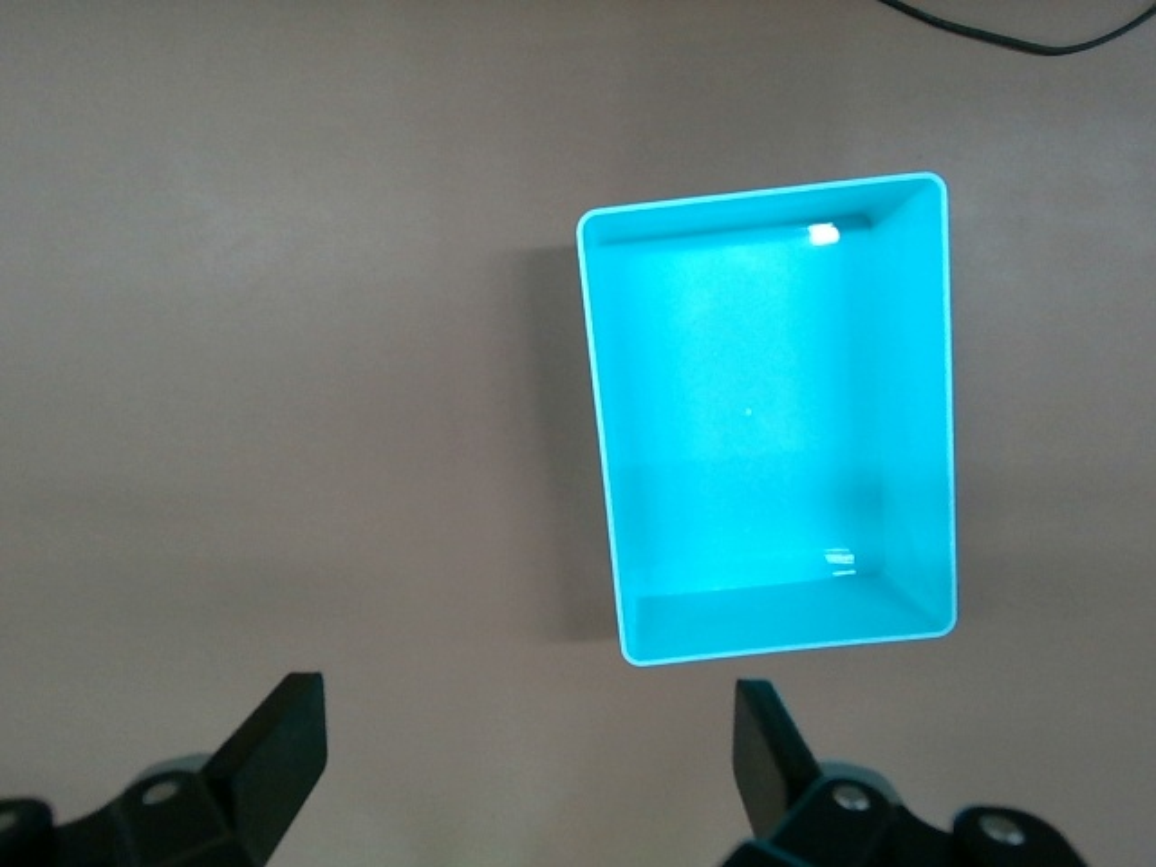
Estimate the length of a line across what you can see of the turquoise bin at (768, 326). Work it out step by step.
True span ≈ 25.7 cm
Edge pixels: (600, 437), (951, 402)
Span in the image = √((951 − 600)² + (437 − 402)²) = 353 px
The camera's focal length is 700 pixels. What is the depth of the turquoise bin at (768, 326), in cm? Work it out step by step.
Depth = focal length × true span ÷ span in the image = 700 × 25.7 ÷ 353 = 51.0 cm
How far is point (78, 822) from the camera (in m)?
0.104
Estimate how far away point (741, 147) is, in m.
0.540
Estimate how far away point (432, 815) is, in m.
0.636
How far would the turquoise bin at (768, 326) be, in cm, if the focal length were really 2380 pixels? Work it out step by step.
Depth = focal length × true span ÷ span in the image = 2380 × 25.7 ÷ 353 = 173.3 cm
